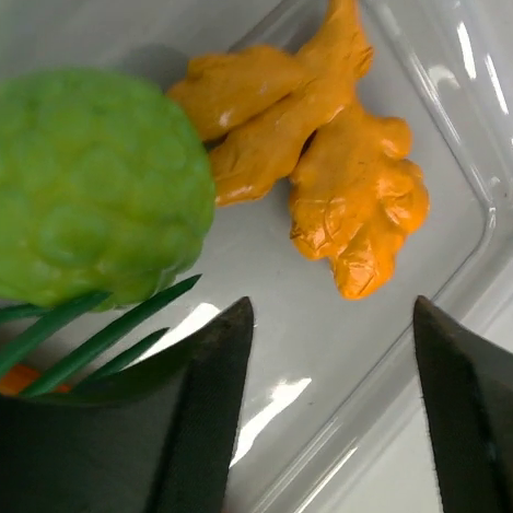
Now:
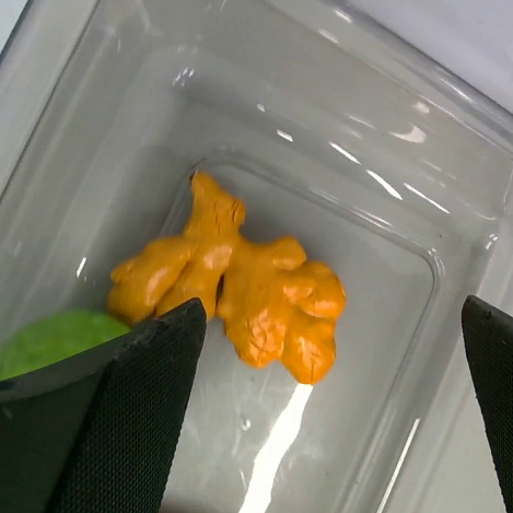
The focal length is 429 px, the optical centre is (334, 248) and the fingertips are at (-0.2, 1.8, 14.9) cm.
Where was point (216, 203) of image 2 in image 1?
[354, 36]
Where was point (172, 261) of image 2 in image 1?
[275, 83]
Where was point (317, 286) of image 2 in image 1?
[413, 190]
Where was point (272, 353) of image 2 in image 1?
[335, 247]
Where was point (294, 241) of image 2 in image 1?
[407, 129]
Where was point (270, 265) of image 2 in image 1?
[378, 143]
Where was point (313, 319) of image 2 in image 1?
[392, 225]
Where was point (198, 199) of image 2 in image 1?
[337, 18]
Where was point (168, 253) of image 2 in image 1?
[275, 70]
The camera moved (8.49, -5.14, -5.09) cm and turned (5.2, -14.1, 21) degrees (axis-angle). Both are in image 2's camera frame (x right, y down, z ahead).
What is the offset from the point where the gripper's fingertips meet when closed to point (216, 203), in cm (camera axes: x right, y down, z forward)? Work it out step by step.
Match in image 1: (354, 36)
Lens distortion: small
With the camera's turn undone = (354, 36) rotated by (-5.2, 14.1, -21) degrees = (387, 66)
Parallax in x = 387 - 216 = 171 px
Pixels from centre = 387 - 334 = 53 px
Depth = (focal length · move right - pixels from centre · move ahead) / parallax = (429 · 8.49 - 53 · (-5.09)) / 171 = (3642.21 - (-269.77)) / 171 = 3911.98 / 171 = 22.9 cm
Right of the camera = (x - centre x) · depth / focal length = (216 - 334) · 22.9 / 429 = -6.3 cm
Down from the camera = (y - centre y) · depth / focal length = (203 - 248) · 22.9 / 429 = -2.4 cm
From the fingertips = (right, down, depth) - fingertips = (-6.3, -2.4, 22.9) - (-0.2, 1.8, 14.9) = (-6.1, -4.2, 8.0) cm
Is that point where the fingertips would close? no
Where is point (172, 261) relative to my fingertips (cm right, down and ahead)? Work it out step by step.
Match in image 1: (275, 83)
Lens distortion: small
With the camera's turn undone = (275, 83) rotated by (-5.2, 14.1, -21) degrees = (333, 140)
Parallax in x = 333 - 172 = 161 px
Pixels from centre = 333 - 334 = -1 px
Depth = (focal length · move right - pixels from centre · move ahead) / parallax = (429 · 8.49 - (-1) · (-5.09)) / 161 = (3642.21 - 5.09) / 161 = 3637.12 / 161 = 22.6 cm
Right of the camera = (x - centre x) · depth / focal length = (172 - 334) · 22.6 / 429 = -8.5 cm
Down from the camera = (y - centre y) · depth / focal length = (261 - 248) · 22.6 / 429 = 0.7 cm
From the fingertips = (right, down, depth) - fingertips = (-8.5, 0.7, 22.6) - (-0.2, 1.8, 14.9) = (-8.3, -1.1, 7.7) cm
Is that point where the fingertips would close? no
